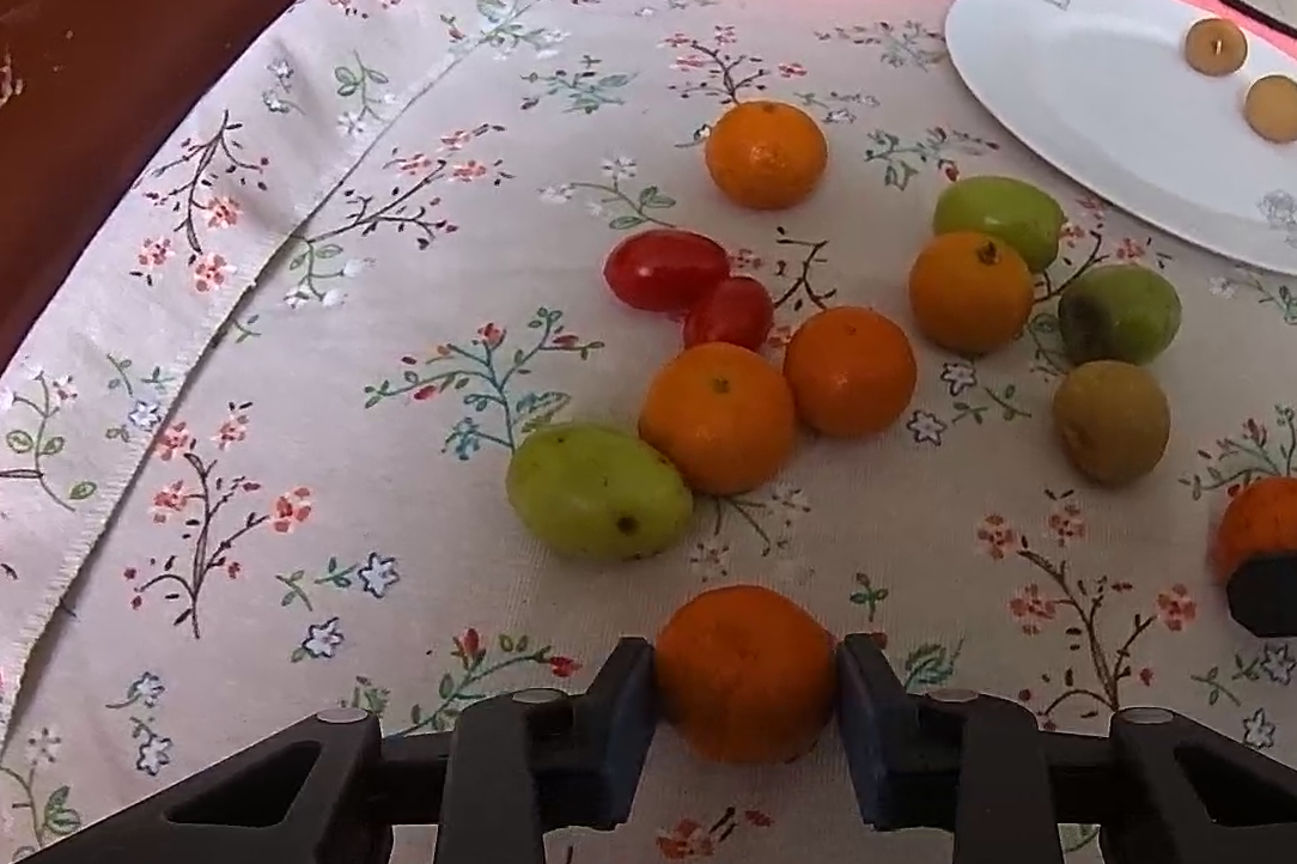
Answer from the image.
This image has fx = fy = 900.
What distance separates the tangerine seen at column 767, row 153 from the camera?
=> About 23.6 centimeters from the camera.
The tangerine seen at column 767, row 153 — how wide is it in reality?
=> roughly 3.4 centimeters
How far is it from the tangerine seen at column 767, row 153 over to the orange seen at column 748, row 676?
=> Just about 15.3 centimeters.
